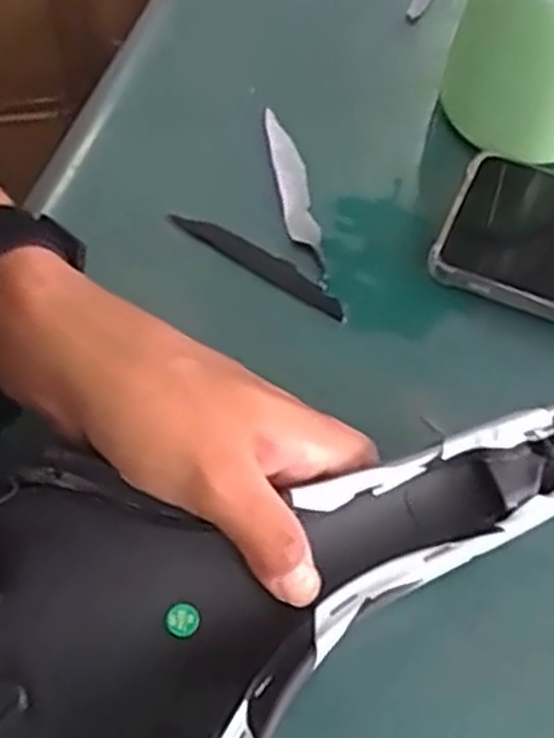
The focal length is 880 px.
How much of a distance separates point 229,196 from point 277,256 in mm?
42

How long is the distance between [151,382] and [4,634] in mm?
95

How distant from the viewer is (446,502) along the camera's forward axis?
0.310 meters

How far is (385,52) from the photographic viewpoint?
485mm

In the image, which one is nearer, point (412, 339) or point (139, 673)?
point (139, 673)

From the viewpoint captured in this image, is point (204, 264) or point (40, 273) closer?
point (40, 273)

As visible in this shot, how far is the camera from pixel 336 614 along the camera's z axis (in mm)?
286

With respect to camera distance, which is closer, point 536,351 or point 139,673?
point 139,673

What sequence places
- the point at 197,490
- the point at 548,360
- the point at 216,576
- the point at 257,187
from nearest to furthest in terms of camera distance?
the point at 197,490, the point at 216,576, the point at 548,360, the point at 257,187

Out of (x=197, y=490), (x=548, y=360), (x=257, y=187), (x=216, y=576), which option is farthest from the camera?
(x=257, y=187)

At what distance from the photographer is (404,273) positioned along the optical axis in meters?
0.407

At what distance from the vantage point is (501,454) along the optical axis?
0.309 m

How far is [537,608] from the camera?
0.329 metres

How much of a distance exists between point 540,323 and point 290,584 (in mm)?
183

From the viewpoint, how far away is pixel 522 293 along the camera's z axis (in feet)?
1.278

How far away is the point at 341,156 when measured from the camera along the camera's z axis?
43.8 cm

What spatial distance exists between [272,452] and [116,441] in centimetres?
4.9

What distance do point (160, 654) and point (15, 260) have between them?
13.4 centimetres

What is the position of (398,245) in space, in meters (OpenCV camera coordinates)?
(0.057, -0.057, 0.415)

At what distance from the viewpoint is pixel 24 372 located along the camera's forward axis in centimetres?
27.6

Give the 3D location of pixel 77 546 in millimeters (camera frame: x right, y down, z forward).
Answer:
(-63, 57, 278)

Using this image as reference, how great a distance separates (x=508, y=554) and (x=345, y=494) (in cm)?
8.5

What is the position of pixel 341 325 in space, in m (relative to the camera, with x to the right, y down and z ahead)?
(0.028, -0.018, 0.387)
